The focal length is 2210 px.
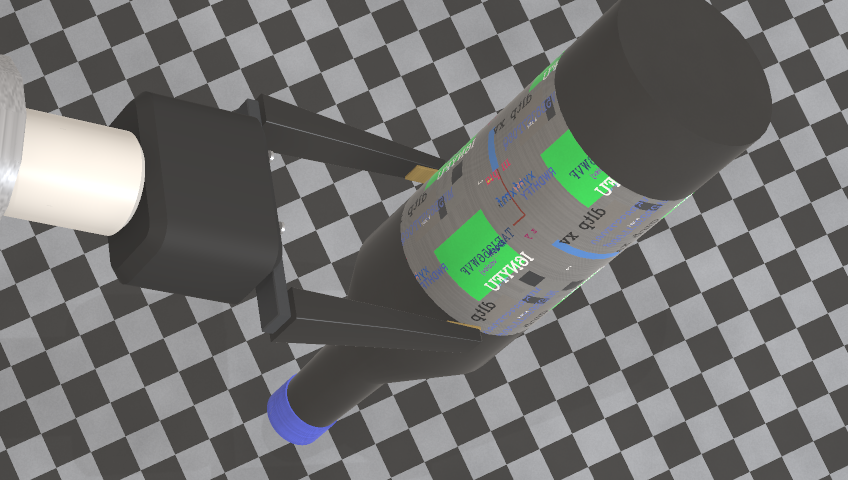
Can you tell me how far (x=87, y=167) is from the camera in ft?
2.712

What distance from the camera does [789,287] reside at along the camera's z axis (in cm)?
110.3

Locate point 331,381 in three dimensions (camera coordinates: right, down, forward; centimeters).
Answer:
(-4.2, 6.4, 100.5)

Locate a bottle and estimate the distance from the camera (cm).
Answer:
(546, 195), 86.7 cm

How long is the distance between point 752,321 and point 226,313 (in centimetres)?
26.0

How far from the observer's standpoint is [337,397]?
1.010 metres

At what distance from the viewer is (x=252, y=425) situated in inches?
41.98

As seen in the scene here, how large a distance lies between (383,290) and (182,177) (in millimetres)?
126

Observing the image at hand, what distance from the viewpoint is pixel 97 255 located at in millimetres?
1075

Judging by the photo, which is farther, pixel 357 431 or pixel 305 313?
pixel 357 431

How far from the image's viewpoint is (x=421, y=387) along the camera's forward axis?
1077 millimetres

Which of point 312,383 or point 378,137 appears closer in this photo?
point 378,137

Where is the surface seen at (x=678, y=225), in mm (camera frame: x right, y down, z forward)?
(127, -7, 1104)

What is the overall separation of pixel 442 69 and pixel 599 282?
13.2 cm

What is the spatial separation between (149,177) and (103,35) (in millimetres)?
269

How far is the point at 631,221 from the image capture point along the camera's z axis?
87.0cm

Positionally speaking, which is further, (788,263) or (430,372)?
(788,263)

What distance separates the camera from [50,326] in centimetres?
106.6
